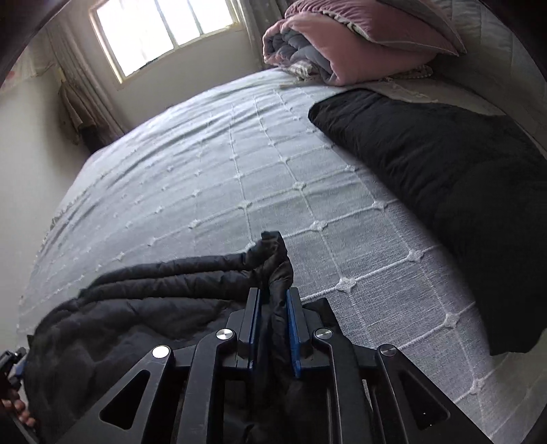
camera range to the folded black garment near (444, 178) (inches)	5
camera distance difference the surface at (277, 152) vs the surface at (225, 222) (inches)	3
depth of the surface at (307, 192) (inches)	10
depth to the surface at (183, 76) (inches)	58
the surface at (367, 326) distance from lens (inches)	6
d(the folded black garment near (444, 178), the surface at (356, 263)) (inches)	4
